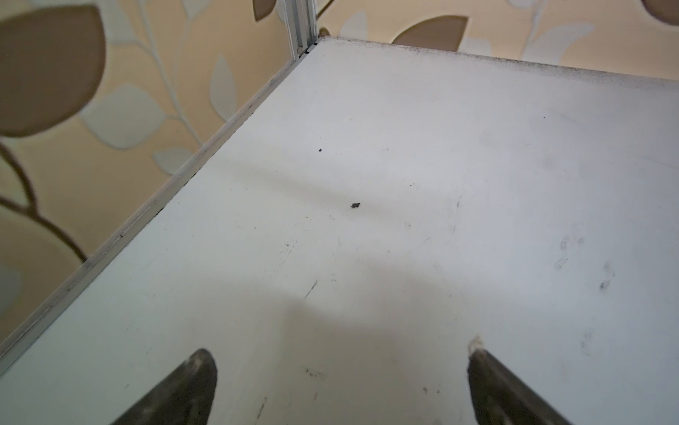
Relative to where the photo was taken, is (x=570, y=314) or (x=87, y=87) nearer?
(x=570, y=314)

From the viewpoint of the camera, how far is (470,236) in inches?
7.14

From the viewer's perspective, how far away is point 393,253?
177mm

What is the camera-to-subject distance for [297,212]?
0.202 meters

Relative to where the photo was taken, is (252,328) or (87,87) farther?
(87,87)

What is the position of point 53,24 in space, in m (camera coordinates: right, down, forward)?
(-0.197, -0.121, 0.182)

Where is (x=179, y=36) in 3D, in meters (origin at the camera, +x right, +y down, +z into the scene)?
(-0.159, -0.163, 0.261)

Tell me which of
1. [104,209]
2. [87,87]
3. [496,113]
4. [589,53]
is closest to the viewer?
[87,87]

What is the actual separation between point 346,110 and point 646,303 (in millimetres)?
265

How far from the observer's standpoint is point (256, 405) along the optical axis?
0.131m

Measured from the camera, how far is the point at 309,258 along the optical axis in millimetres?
179

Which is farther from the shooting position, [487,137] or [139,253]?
[487,137]

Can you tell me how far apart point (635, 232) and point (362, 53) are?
33.0cm

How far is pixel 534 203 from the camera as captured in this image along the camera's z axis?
7.67 inches

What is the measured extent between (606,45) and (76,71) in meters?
0.529

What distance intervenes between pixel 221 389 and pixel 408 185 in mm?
180

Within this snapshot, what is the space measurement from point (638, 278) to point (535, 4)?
309 millimetres

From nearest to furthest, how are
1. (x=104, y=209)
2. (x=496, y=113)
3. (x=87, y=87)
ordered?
(x=87, y=87) < (x=104, y=209) < (x=496, y=113)

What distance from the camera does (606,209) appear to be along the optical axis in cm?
18.8

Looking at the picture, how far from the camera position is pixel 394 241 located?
0.182 m

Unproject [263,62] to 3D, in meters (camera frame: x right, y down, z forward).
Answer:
(-0.110, -0.201, 0.377)

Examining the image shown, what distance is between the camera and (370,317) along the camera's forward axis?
0.153 m

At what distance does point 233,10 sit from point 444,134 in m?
0.281
